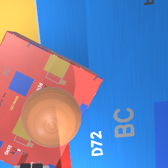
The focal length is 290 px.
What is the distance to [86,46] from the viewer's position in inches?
15.33

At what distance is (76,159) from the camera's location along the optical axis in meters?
0.414

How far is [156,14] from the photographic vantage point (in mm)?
395

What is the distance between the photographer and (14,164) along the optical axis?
0.991 ft

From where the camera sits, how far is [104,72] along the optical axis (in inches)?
15.69

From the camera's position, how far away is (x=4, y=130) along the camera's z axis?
29.4 cm

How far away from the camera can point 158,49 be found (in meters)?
0.403

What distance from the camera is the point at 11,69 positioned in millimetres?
285
